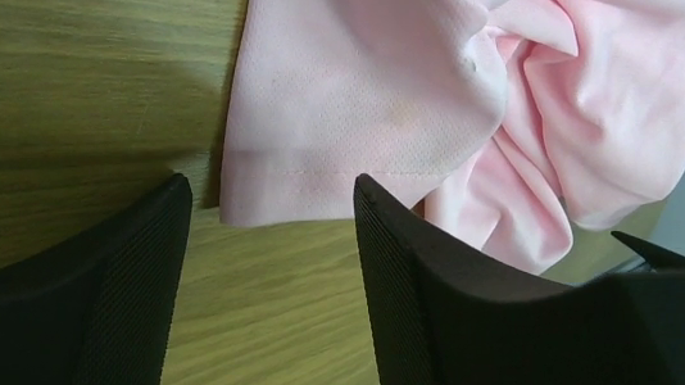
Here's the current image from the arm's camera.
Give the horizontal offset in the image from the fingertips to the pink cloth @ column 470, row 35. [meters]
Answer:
Right: 0.05m.
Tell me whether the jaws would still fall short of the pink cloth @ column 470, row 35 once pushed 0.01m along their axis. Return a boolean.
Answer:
True
